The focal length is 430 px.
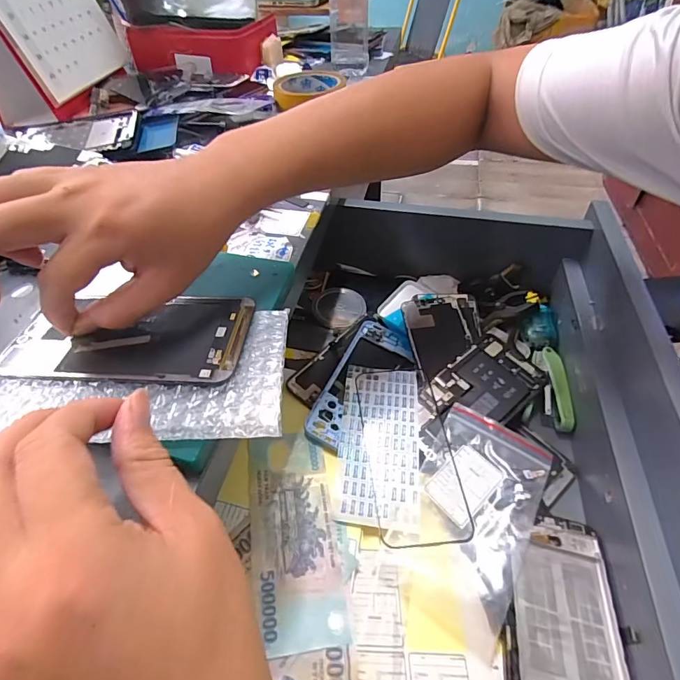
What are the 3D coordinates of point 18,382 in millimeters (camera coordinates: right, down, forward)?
(-196, 24, 255)

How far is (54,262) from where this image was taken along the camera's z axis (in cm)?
22.0

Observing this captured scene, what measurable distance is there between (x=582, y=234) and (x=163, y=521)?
47.8 cm

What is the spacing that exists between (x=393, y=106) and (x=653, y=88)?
15.8 cm

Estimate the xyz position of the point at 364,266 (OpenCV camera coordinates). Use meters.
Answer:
(0.030, -0.101, 0.561)

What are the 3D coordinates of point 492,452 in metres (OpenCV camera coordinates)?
(0.129, 0.092, 0.394)

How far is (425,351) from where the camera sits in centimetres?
46.9

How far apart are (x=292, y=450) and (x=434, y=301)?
0.236 metres

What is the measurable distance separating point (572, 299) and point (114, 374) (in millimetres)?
440

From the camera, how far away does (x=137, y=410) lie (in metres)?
0.201

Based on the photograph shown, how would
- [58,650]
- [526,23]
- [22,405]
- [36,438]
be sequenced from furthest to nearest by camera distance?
[526,23]
[22,405]
[36,438]
[58,650]

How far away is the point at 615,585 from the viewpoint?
339 millimetres

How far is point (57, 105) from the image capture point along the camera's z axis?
538 millimetres

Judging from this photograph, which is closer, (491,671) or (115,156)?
(491,671)

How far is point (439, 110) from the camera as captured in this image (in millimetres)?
313

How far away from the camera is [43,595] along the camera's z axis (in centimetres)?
13.5

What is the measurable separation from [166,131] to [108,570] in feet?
1.595

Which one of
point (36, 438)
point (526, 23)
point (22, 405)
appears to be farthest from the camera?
point (526, 23)

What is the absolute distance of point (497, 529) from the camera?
0.357 meters

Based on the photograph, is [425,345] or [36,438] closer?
[36,438]

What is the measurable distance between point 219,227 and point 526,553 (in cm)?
32.1

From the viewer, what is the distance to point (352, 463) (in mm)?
385

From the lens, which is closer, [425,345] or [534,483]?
[534,483]
